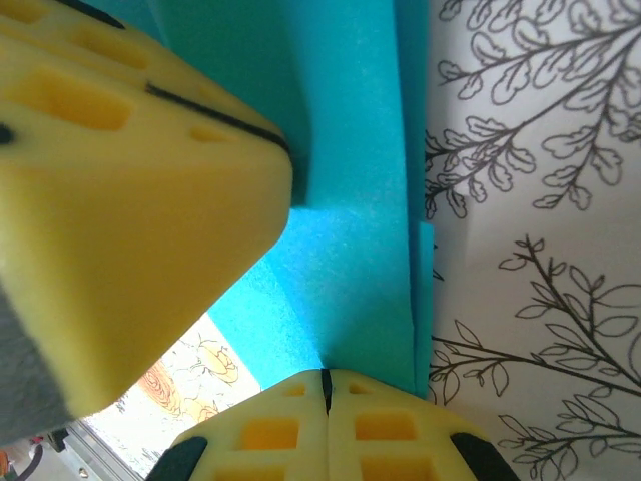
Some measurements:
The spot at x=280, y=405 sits 7 centimetres from the camera.
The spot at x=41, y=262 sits 3 centimetres from the camera.
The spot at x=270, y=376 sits 11 centimetres from the camera.
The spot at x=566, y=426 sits 6 centimetres from the camera.
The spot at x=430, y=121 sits 6 centimetres from the camera.
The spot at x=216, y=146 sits 5 centimetres from the camera.
